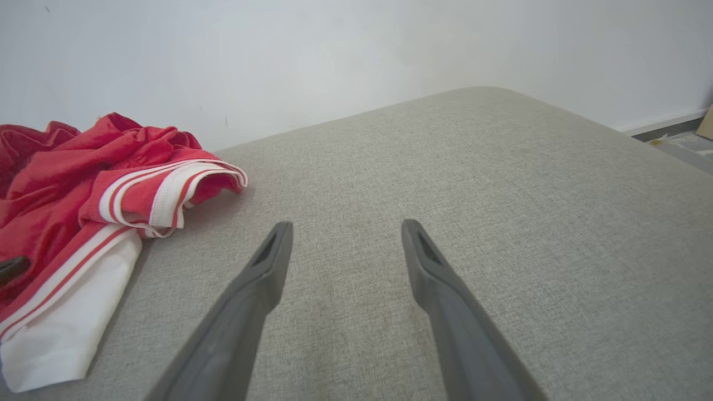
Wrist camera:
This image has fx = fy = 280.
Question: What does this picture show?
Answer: A robot gripper's two grey fingers reach over a grey fabric-like surface with a crumpled red and white cloth item on the left.

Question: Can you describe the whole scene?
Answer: A broad grey surface with a woven texture fills most of the view, with a plain pale wall behind it. Rumpled red fabric with white striped trim lies at the left, and a pair of grey gripper fingers extends in from the bottom. The middle of the surface is empty, and a bit of the floor and a brownish object show at the far right.

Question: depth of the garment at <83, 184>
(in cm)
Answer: 22 cm

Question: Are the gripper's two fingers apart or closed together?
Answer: Apart

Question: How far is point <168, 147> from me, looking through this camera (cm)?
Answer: 25 cm

